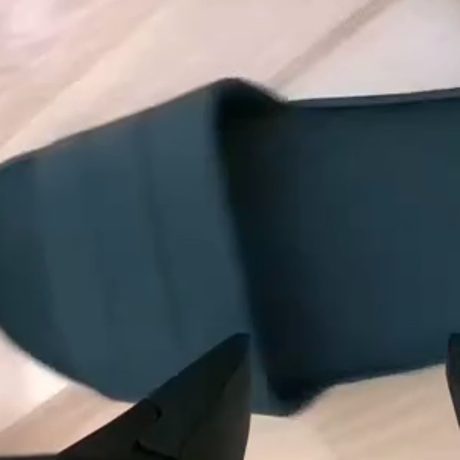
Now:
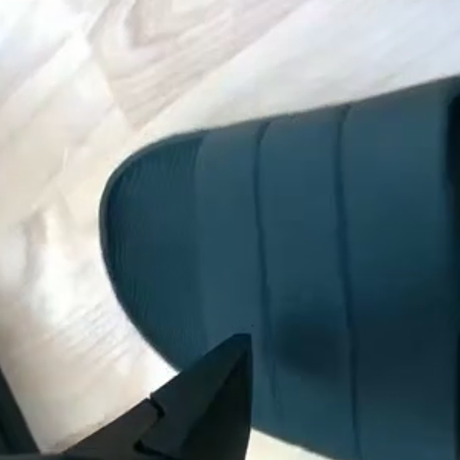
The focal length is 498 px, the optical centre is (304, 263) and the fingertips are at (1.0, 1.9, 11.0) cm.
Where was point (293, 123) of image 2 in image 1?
[105, 132]
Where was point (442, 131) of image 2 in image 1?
[212, 127]
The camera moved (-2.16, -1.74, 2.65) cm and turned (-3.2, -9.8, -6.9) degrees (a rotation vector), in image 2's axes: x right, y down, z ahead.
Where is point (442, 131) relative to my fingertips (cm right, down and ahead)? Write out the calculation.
In image 1: (212, 127)
Lens distortion: small
With the camera's turn undone = (212, 127) rotated by (3.2, 9.8, 6.9) degrees = (316, 94)
Shift in x = 316 - 442 = -126 px
Pixels from centre = 316 - 304 = 12 px
Depth = (focal length · move right - pixels from centre · move ahead) / shift = (498 · (-2.16) - 12 · 2.65) / (-126) = (-1075.68 - 31.8) / (-126) = -1107.48 / (-126) = 8.8 cm
Right of the camera = (x - centre x) · depth / focal length = (442 - 304) · 8.8 / 498 = 2.4 cm
Down from the camera = (y - centre y) · depth / focal length = (131 - 263) · 8.8 / 498 = -2.3 cm
Offset = (right, down, depth) - fingertips = (2.4, -2.3, 8.8) - (1.0, 1.9, 11.0) = (1.4, -4.2, -2.2) cm
Between the fingers? no
